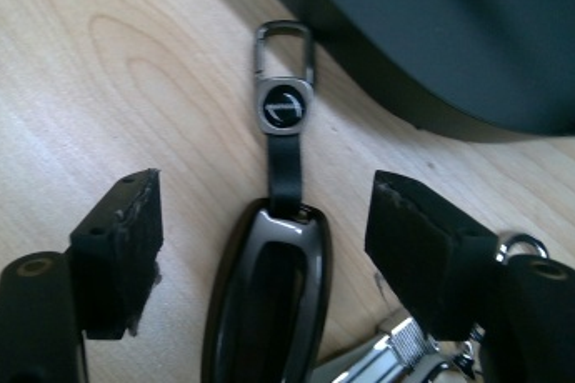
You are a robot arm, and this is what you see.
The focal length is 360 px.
| the dark strap length estimate | 2.9 centimetres. |
| depth at the dark glossy key fob @ column 272, row 283 | 12.7 centimetres. |
| the round badge breadth | 1.5 centimetres. |
| the dark strap measured width | 1.1 centimetres. |
| sensor-to-round badge distance | 13.0 centimetres. |
